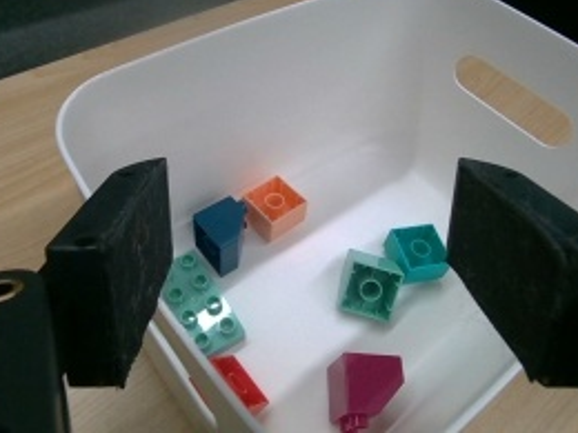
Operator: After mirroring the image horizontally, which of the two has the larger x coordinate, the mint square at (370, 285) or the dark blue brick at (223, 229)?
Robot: the dark blue brick
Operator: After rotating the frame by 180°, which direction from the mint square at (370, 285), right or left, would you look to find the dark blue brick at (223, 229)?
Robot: right
